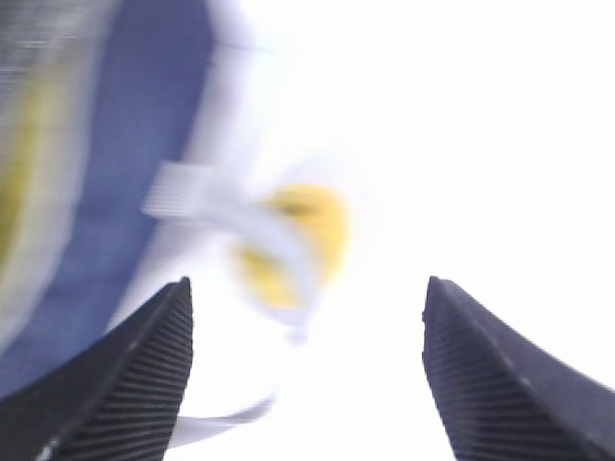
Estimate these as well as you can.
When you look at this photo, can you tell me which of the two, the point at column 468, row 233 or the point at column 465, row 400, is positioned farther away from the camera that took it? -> the point at column 468, row 233
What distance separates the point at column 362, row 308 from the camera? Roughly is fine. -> about 31 cm
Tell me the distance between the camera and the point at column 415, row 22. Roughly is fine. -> about 31 cm
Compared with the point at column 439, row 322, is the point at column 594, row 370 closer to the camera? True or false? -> false
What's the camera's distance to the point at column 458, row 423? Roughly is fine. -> about 10 cm
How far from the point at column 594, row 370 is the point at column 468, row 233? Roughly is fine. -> about 9 cm
